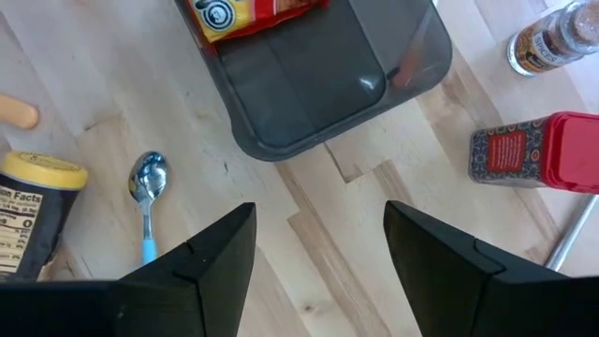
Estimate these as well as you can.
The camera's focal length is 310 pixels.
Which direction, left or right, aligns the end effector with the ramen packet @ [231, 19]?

From what I can see, left.

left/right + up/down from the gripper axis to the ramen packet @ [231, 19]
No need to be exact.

To center the ramen packet @ [231, 19] on the tool axis, the gripper moves 6 centimetres to the left and 8 centimetres up.

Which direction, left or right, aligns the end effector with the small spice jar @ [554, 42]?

From what I can see, right.

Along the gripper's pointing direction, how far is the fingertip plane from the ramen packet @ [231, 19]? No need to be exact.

Roughly 15 centimetres ahead of the tips.

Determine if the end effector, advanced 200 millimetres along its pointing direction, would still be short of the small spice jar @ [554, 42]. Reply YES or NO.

NO.

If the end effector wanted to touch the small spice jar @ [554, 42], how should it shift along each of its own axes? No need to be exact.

Move the gripper 18 centimetres to the right, 6 centimetres up and 15 centimetres forward.

